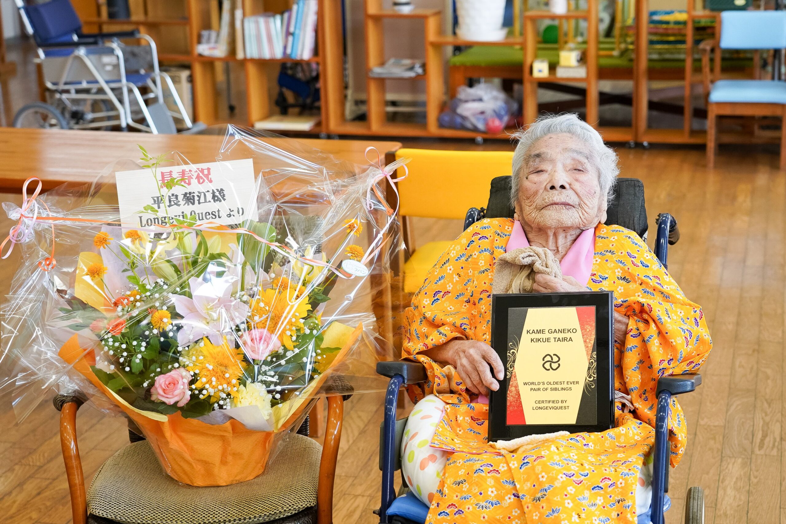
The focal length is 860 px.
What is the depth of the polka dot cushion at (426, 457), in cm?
170.0
